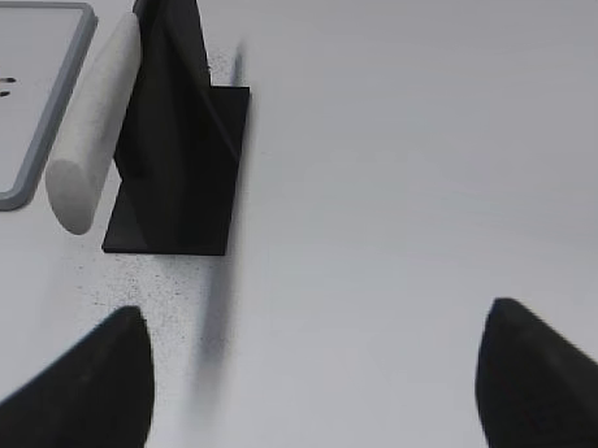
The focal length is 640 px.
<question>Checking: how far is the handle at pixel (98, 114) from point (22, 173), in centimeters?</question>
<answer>Roughly 19.8 cm.</answer>
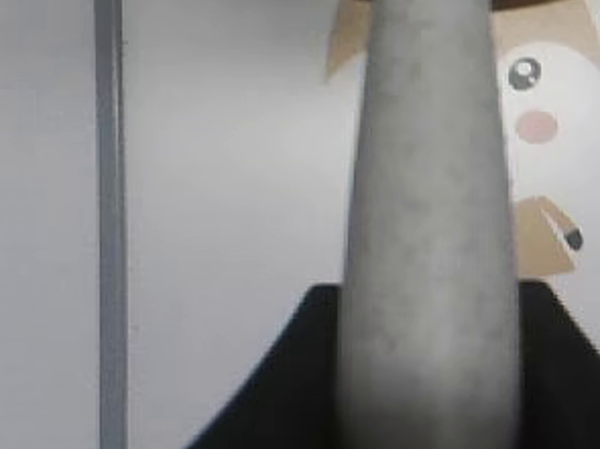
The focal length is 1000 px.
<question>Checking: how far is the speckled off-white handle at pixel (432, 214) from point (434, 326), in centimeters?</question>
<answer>Roughly 1.1 cm.</answer>
